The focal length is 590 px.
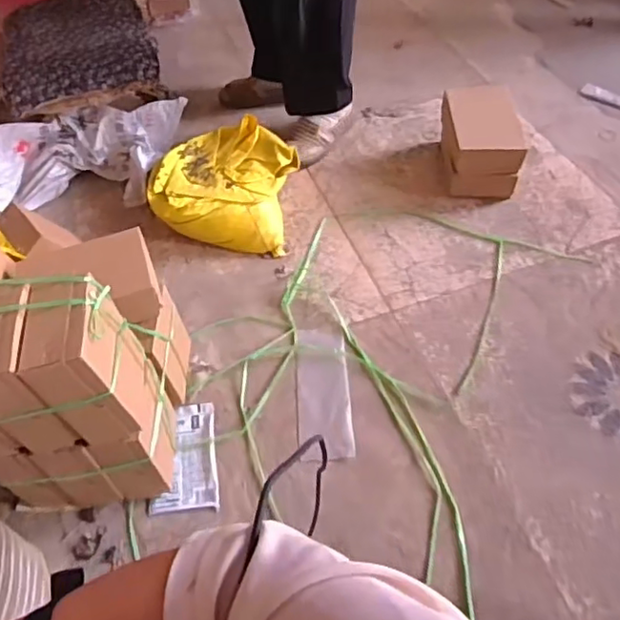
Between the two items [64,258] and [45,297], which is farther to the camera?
[64,258]

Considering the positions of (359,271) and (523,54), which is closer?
(359,271)

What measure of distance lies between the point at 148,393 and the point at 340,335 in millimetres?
362

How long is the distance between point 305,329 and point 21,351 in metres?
0.519

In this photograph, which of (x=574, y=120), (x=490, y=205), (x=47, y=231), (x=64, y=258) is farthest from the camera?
(x=574, y=120)

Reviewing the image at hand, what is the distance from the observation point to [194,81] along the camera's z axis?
1.513 metres

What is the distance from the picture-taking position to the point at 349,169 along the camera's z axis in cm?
126.1

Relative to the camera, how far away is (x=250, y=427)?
936 mm

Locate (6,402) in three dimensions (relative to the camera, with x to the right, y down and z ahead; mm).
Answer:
(-321, 95, 609)

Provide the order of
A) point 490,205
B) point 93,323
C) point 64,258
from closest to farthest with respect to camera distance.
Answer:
1. point 93,323
2. point 64,258
3. point 490,205

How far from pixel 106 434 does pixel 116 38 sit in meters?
0.812

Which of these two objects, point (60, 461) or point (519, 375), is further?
point (519, 375)

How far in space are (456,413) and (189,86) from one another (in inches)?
42.36

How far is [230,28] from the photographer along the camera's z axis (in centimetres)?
160.9

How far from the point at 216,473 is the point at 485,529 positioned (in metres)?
0.371

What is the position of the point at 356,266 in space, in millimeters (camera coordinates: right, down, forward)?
(80, -87, 1106)

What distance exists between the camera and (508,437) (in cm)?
93.6

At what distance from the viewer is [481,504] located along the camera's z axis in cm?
89.4

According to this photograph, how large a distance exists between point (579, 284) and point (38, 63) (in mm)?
1085

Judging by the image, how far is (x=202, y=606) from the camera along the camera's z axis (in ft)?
1.180

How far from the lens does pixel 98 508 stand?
0.870 m

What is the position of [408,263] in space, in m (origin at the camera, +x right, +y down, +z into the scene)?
(0.176, -0.093, 1.115)

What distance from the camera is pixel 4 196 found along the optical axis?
112.3 centimetres
